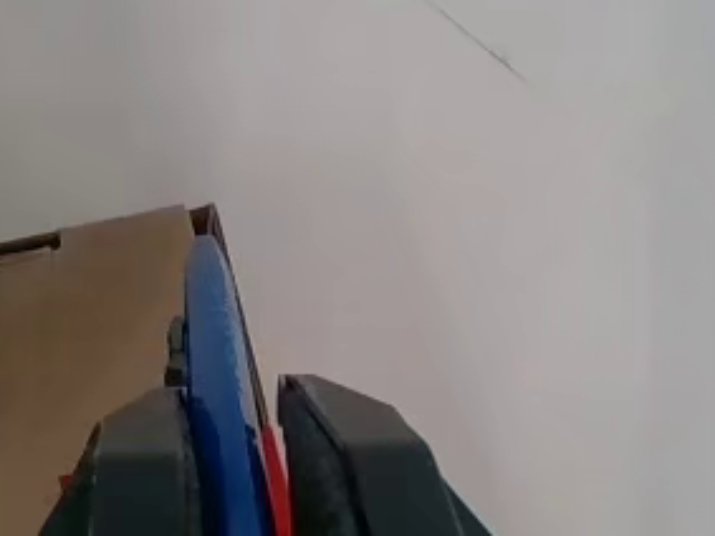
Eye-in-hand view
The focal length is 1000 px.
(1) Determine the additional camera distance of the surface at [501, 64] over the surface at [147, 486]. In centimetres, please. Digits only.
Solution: 25.4
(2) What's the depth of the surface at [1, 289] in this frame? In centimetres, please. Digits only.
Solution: 18.9
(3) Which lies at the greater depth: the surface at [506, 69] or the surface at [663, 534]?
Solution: surface at [506, 69]
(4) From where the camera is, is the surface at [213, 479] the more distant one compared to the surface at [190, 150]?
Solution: no
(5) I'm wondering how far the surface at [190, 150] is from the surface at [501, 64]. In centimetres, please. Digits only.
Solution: 10.3
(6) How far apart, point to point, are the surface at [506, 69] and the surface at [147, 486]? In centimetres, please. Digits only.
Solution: 27.1
